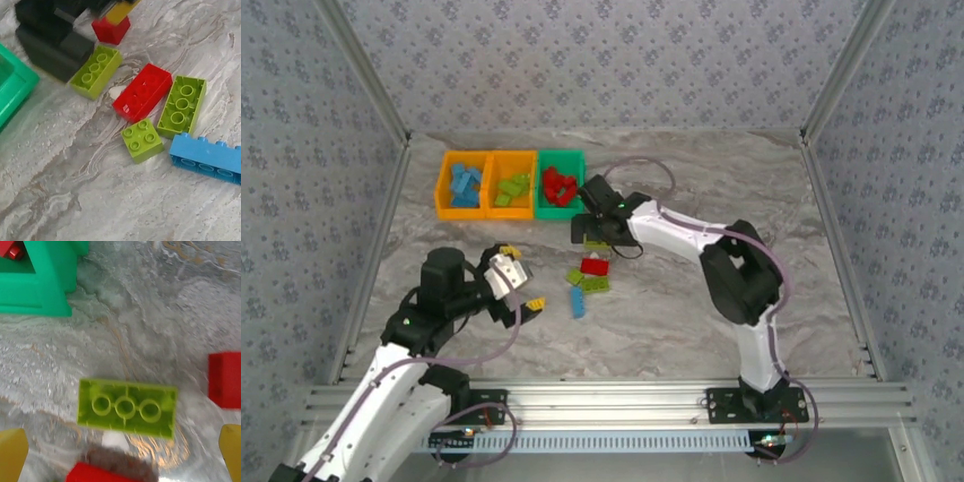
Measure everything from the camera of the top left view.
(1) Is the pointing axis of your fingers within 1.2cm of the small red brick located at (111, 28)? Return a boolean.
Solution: false
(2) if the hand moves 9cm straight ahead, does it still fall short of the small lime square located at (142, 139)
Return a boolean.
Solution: true
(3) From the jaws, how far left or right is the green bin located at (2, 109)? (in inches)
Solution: left 5.8
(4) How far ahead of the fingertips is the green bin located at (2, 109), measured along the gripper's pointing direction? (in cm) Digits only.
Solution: 21.3
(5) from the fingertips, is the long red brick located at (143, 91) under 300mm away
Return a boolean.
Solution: true
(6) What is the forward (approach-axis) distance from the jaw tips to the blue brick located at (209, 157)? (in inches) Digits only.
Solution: 4.8
